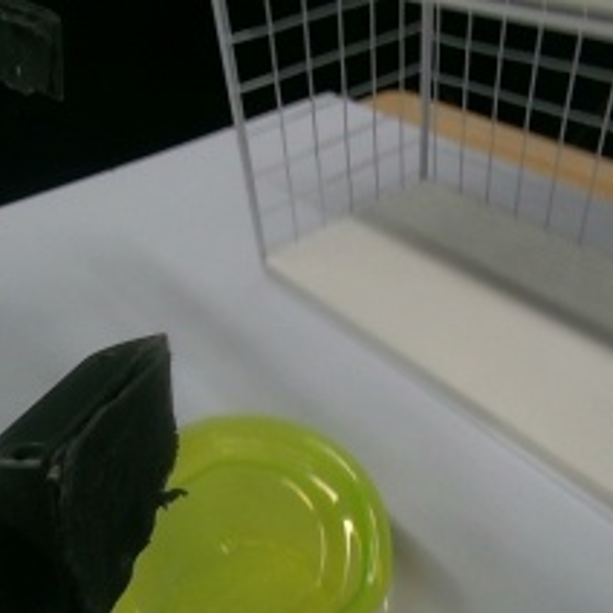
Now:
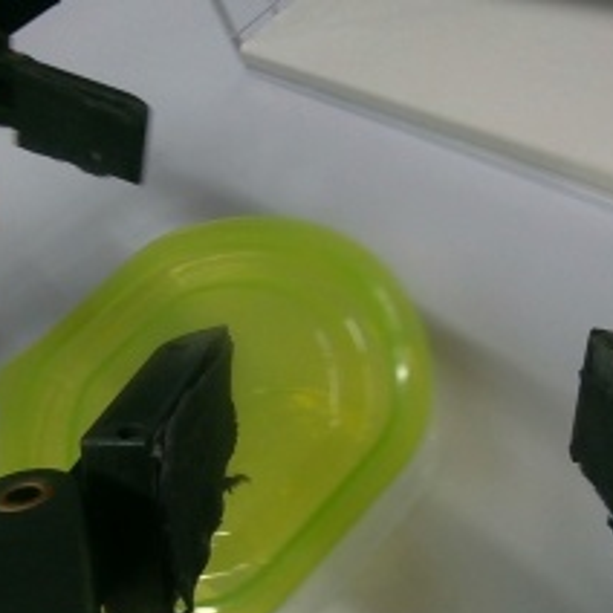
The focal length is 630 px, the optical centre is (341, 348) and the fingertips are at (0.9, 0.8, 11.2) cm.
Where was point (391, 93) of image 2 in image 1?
[379, 332]
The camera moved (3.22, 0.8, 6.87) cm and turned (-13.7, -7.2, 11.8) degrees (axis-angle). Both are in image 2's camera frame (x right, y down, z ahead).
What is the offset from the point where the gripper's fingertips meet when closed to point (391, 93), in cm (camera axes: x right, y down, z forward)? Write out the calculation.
In image 1: (379, 332)
Lens distortion: small
Corrected for the turn = (379, 332) rotated by (13.7, 7.2, -11.8) degrees = (442, 160)
Shift in y = 160 - 93 = 67 px
Pixels from centre = 160 - 348 = -188 px
Depth = (focal length × move down - pixels from centre × move ahead) / shift = (630 × 0.8 - (-188) × 6.87) / 67 = (504 - (-1291.56)) / 67 = 1795.56 / 67 = 26.8 cm
Right of the camera = (x - centre x) × depth / focal length = (391 - 341) × 26.8 / 630 = 2.1 cm
Down from the camera = (y - centre y) × depth / focal length = (93 - 348) × 26.8 / 630 = -10.8 cm
From the fingertips = (right, down, depth) - fingertips = (2.1, -10.8, 26.8) - (0.9, 0.8, 11.2) = (1.2, -11.6, 15.6) cm
Between the fingers? no
